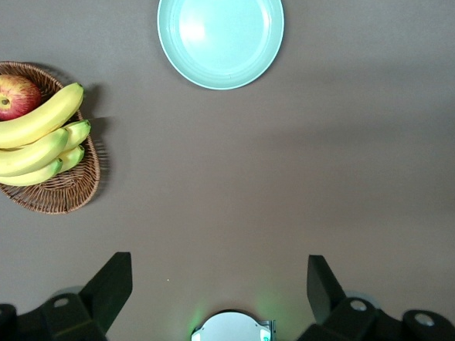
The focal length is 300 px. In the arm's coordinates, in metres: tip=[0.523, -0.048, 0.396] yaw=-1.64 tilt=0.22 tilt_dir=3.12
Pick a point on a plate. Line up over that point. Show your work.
Plate: pixel (222, 17)
Spot straight below the gripper: (230, 127)
Error right in the image ~ -0.009 m
Error up in the image ~ 0.184 m
Image right, in the arm's axes = (cos(yaw), sin(yaw)) = (cos(-1.64), sin(-1.64)) = (-0.069, -0.998)
Image up, in the arm's axes = (-sin(yaw), cos(yaw)) = (0.998, -0.069)
Move = error right * image right + error up * image up = -0.009 * (-0.069, -0.998) + 0.184 * (0.998, -0.069) = (0.184, -0.004) m
New position = tip + move = (0.523, -0.048) + (0.184, -0.004) = (0.707, -0.052) m
Distance to move = sqrt(0.184**2 + (-0.004)**2) = 0.184 m
Lined up already (within 0.02 m)? 0.184 >= 0.02, so no
